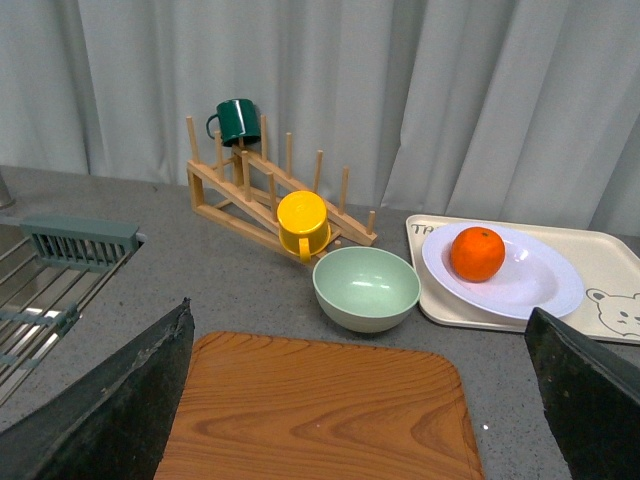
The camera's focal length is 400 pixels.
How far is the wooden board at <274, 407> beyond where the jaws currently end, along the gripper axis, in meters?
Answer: 0.182 m
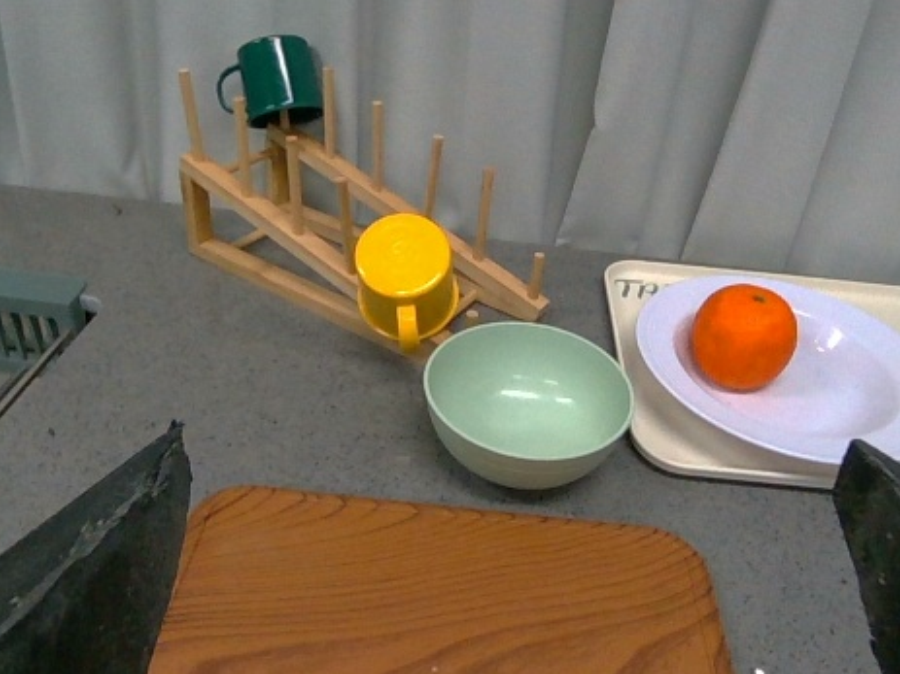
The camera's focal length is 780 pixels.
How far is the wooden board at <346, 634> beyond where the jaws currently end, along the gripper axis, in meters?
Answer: 0.182 m
